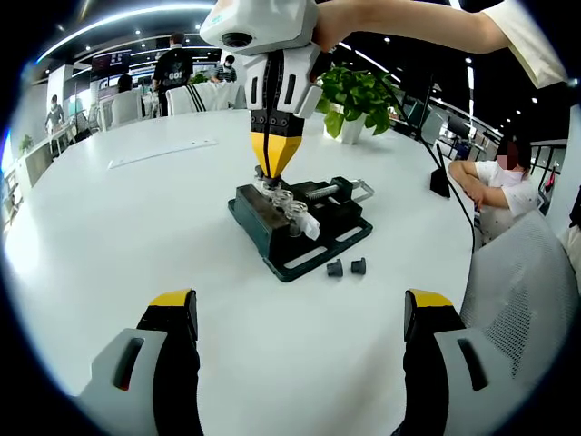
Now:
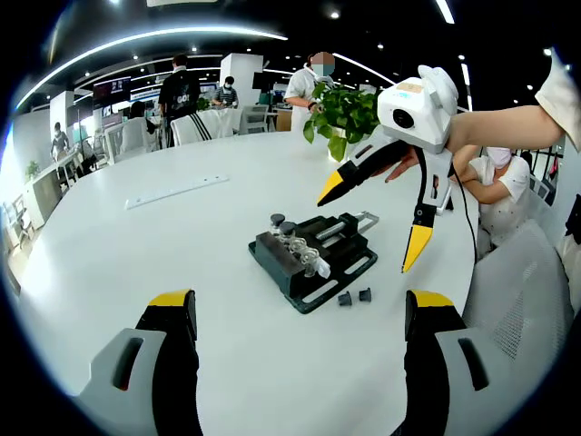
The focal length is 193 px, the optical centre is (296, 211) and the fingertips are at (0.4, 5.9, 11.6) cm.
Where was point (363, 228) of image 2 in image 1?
[357, 198]
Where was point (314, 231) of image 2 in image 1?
[303, 190]
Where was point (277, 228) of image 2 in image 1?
[261, 180]
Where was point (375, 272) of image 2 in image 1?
[370, 244]
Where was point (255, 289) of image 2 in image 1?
[230, 250]
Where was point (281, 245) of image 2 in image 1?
[264, 199]
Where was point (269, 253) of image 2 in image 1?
[249, 208]
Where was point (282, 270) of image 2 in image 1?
[263, 224]
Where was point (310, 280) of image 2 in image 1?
[295, 241]
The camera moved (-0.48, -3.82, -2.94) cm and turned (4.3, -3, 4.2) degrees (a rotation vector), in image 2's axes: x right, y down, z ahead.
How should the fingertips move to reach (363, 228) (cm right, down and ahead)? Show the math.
Match in image 1: (357, 198)
Lens distortion: too large to triangulate
Depth ≈ 35.1 cm
Right of the camera ≈ 12.8 cm
Down from the camera ≈ 3.3 cm
Offset = (right, down, depth) - fingertips = (12.8, 3.3, 35.1) - (0.4, 5.9, 11.6) = (12.4, -2.6, 23.5) cm
Would the fingertips close on that exact spot? no
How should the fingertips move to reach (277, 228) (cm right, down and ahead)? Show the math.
Match in image 1: (261, 180)
Lens distortion: small
With the camera's turn undone = (261, 180) rotated by (-4.3, 3, -4.2) degrees = (270, 197)
Shift in y = 197 - 228 = -31 px
Pixels from centre = 197 - 211 = -14 px
Depth = (focal length × move down - pixels from centre × move ahead) / shift = (193 × (-3.82) - (-14) × (-2.94)) / (-31) = (-737.26 - 41.16) / (-31) = -778.42 / (-31) = 25.1 cm
Right of the camera = (x - centre x) × depth / focal length = (277 - 296) × 25.1 / 193 = -2.5 cm
Down from the camera = (y - centre y) × depth / focal length = (228 - 211) × 25.1 / 193 = 2.2 cm
Offset = (right, down, depth) - fingertips = (-2.5, 2.2, 25.1) - (0.4, 5.9, 11.6) = (-2.9, -3.7, 13.5) cm
Would the fingertips close on that exact spot? no
